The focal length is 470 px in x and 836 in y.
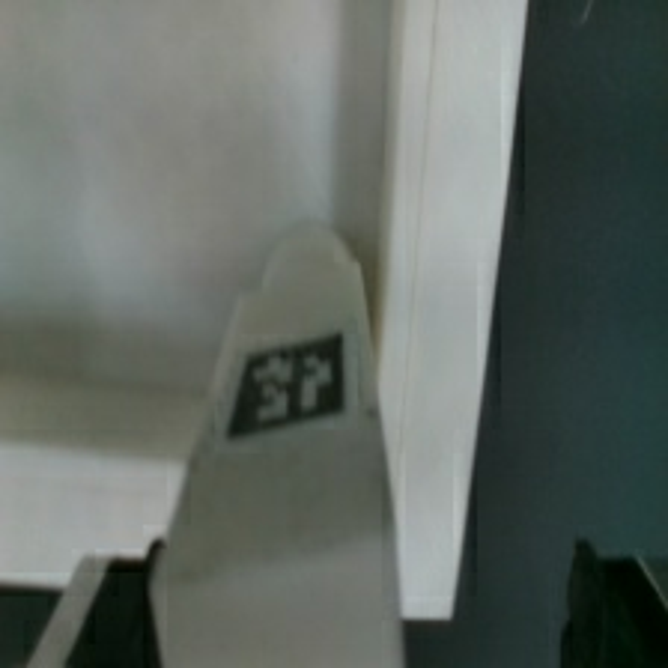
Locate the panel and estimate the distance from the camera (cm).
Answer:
(180, 180), 13.9 cm

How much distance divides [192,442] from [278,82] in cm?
6.3

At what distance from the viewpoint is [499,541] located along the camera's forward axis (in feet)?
0.552

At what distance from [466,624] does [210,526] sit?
0.136 meters

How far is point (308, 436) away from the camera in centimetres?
7.5

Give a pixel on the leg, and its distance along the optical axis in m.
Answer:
(284, 478), 0.070 m

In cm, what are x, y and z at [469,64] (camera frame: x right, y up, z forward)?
(3.0, 3.4, 10.9)

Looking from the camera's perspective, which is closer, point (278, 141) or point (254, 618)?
point (254, 618)

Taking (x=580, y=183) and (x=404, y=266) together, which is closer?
(x=404, y=266)

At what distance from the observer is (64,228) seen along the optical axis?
0.463ft

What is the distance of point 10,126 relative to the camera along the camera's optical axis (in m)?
0.135

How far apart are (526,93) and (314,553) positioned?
4.32 inches

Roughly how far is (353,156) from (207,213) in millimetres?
45

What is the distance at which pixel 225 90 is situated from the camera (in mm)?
134

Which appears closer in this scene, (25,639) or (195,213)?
(195,213)

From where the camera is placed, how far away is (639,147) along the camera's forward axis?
0.141 m

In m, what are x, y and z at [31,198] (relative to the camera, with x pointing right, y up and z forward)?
(-0.091, 0.022, 0.139)

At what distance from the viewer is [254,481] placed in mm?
70

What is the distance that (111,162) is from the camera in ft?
0.451
